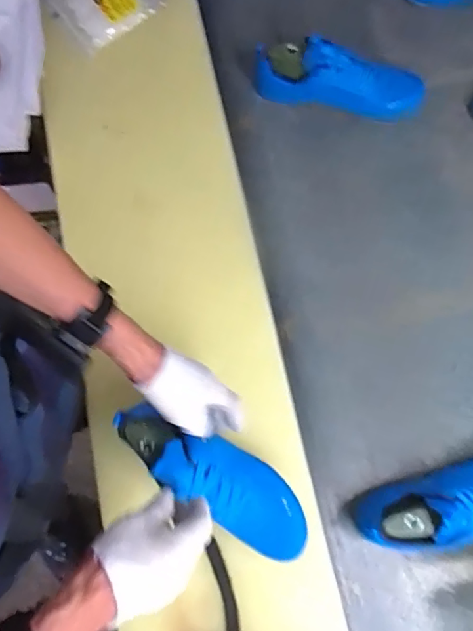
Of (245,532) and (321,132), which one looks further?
(321,132)

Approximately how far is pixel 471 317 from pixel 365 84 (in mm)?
375

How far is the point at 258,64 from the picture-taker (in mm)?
826

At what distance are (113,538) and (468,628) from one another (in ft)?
1.66

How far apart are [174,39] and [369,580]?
32.62 inches

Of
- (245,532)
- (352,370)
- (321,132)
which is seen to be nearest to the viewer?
(245,532)

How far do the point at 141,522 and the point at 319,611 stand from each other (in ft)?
0.97

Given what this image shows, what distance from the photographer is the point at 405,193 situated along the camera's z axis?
0.81 m

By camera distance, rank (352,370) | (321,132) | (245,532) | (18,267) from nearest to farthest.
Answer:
(18,267) → (245,532) → (352,370) → (321,132)

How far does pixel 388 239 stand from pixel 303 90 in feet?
0.88

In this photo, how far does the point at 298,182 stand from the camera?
0.82 metres

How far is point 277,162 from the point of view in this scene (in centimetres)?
82.7

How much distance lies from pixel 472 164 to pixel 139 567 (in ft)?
2.42

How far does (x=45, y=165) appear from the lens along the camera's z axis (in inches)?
30.99

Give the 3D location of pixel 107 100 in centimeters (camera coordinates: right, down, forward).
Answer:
(-20.3, -32.9, 80.3)

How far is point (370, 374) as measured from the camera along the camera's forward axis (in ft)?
2.45

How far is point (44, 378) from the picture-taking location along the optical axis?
510 mm

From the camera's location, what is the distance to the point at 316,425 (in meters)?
0.75

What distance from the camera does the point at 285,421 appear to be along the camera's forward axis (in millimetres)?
679

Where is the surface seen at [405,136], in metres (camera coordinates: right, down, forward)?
(0.253, -0.273, 0.838)

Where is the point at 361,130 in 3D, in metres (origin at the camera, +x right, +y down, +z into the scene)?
(0.186, -0.282, 0.832)

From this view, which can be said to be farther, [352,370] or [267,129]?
[267,129]
